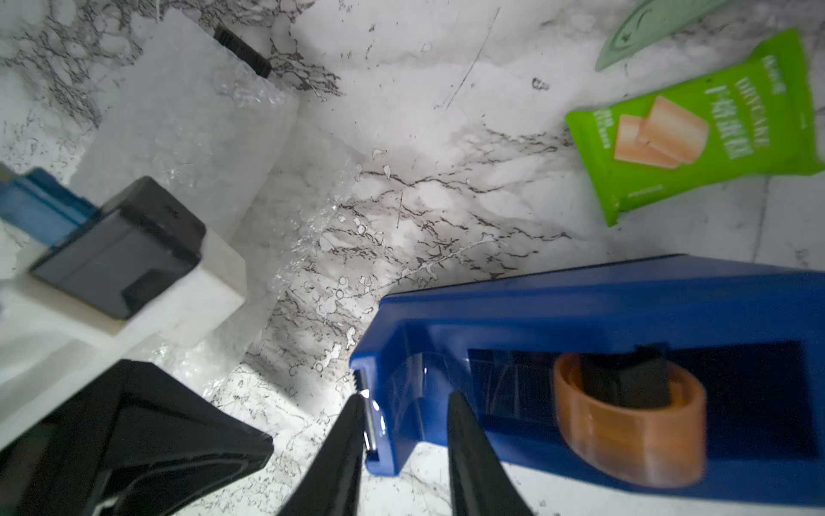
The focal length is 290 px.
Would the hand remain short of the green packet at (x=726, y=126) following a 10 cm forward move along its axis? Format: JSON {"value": false}
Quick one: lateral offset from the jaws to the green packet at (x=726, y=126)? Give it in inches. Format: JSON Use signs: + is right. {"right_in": 5.2}
